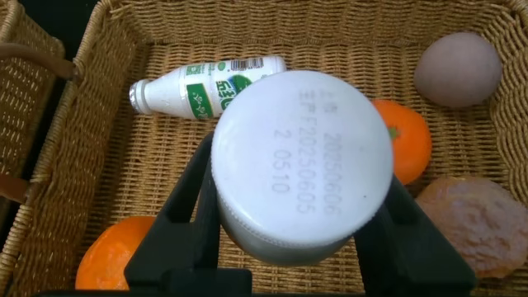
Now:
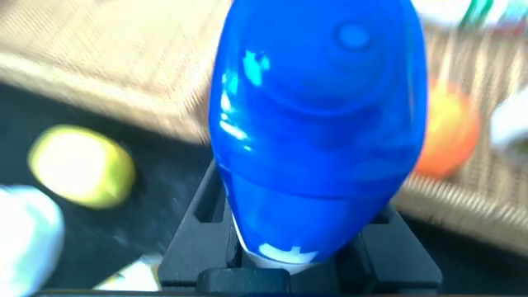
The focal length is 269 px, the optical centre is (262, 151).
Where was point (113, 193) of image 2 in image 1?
out of view
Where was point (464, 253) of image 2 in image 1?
out of view
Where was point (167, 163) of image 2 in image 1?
out of view
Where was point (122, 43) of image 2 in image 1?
out of view
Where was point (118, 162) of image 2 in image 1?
out of view
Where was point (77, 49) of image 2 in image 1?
out of view
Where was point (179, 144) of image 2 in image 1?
out of view
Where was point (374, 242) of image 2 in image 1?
on the gripper
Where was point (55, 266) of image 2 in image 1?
out of view
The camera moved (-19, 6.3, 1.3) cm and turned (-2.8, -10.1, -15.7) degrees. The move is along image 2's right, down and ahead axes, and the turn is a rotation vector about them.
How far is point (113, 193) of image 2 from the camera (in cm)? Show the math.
In image 1: out of view, so can't triangulate
Depth by eye ~ 23.5 cm
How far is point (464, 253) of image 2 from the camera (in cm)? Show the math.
In image 1: out of view, so can't triangulate
Depth by eye ~ 21.0 cm
